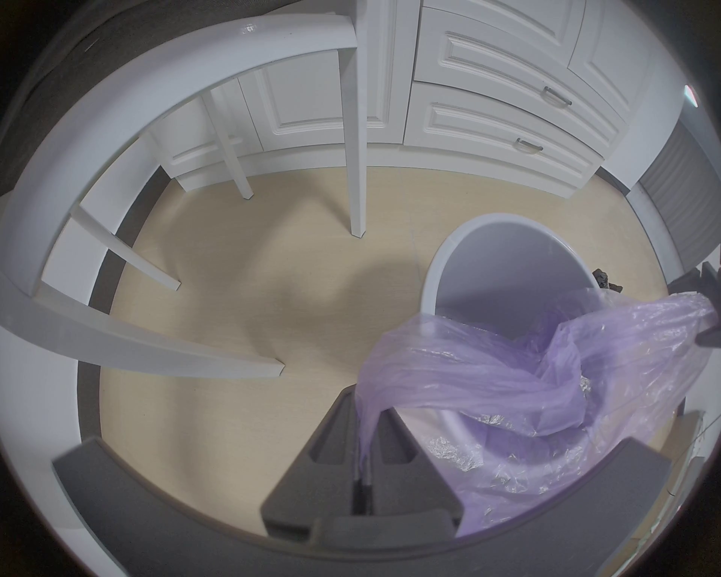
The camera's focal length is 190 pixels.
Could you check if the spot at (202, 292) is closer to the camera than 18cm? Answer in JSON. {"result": false}
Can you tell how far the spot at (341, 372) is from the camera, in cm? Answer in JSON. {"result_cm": 32.7}
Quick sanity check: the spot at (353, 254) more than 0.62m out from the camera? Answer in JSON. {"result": false}
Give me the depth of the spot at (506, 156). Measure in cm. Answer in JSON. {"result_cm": 44.4}
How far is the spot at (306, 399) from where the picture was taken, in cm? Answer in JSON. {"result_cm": 30.8}
